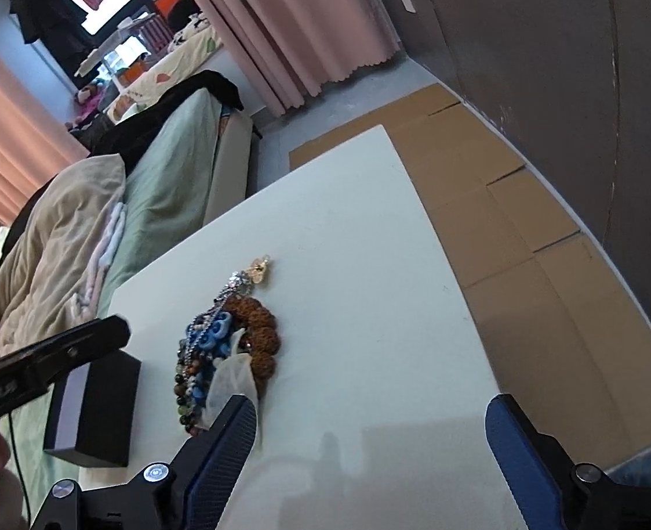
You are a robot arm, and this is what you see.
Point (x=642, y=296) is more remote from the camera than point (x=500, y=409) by 0.355 meters.
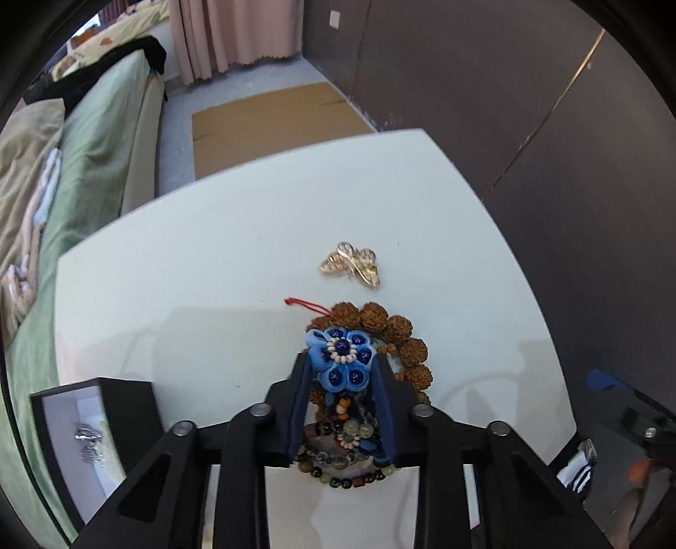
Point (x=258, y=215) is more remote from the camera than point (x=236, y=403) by 0.043 meters.
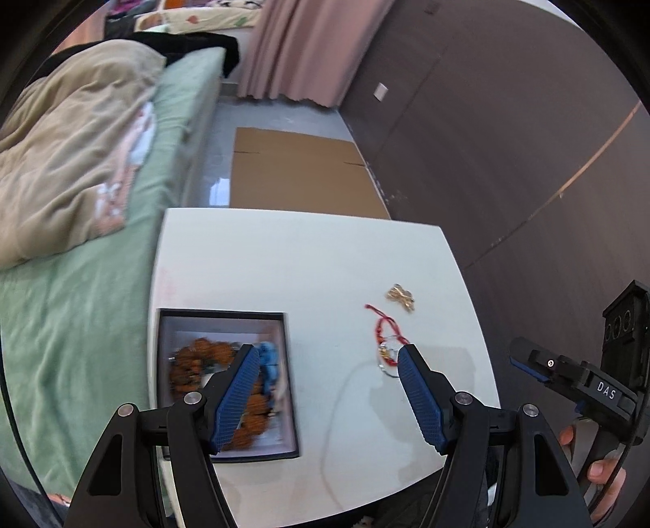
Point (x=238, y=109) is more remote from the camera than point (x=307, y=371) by 0.903 meters.
